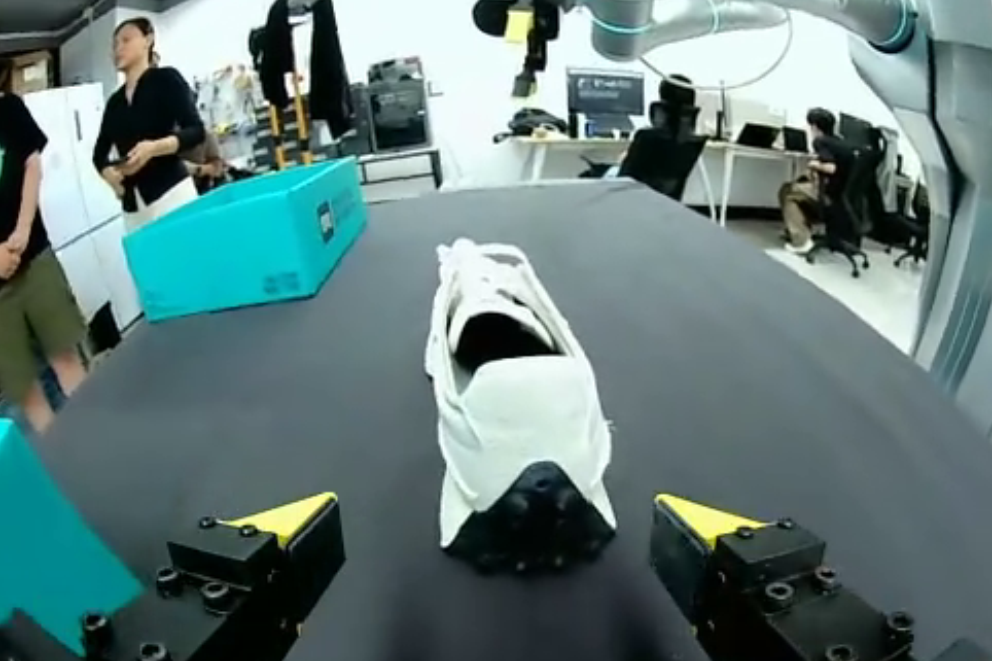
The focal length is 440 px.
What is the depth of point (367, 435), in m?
0.295
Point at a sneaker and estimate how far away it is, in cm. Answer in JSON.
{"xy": [507, 402], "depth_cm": 15.9}
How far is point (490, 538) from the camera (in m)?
0.187
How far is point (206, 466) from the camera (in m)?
0.262
